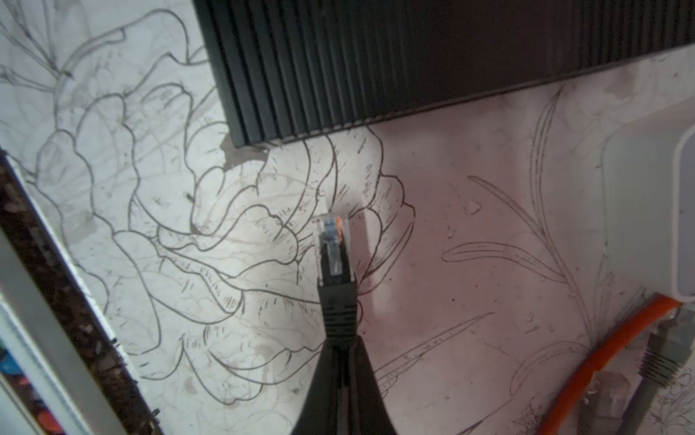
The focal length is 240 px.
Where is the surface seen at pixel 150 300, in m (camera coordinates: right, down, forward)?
(-0.075, 0.033, 0.096)

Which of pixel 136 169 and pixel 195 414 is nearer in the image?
pixel 136 169

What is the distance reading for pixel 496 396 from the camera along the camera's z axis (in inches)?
5.05

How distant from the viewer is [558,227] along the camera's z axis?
4.36 inches

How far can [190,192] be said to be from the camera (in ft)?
0.293

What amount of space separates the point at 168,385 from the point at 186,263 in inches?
2.12

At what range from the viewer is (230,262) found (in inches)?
3.80

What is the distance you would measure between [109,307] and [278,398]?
0.256 ft

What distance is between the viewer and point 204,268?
9.6 cm

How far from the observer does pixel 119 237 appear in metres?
0.090

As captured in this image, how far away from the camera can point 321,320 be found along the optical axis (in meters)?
0.107

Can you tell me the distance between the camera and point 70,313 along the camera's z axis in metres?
0.106

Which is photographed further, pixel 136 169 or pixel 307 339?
pixel 307 339

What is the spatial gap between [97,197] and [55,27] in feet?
0.162

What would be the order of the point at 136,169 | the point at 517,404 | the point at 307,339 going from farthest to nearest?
1. the point at 517,404
2. the point at 307,339
3. the point at 136,169

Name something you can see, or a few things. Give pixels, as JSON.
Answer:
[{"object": "plug", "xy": [333, 245]}]

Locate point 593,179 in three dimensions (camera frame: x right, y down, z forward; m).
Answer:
(0.111, -0.013, 0.108)

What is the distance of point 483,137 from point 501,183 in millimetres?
20
